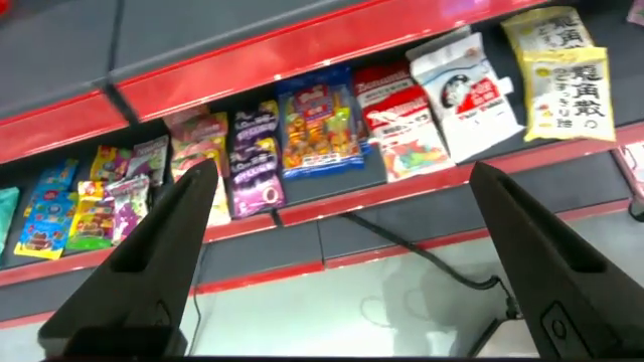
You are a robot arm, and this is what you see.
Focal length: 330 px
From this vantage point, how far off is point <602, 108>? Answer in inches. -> 22.4 inches.
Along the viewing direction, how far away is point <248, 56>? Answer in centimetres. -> 28.7 centimetres.
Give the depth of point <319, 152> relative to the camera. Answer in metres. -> 0.654 metres.
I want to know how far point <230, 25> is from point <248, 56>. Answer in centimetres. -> 3.1 centimetres.
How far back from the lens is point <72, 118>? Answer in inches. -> 12.8 inches.
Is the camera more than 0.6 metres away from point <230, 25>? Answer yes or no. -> No.
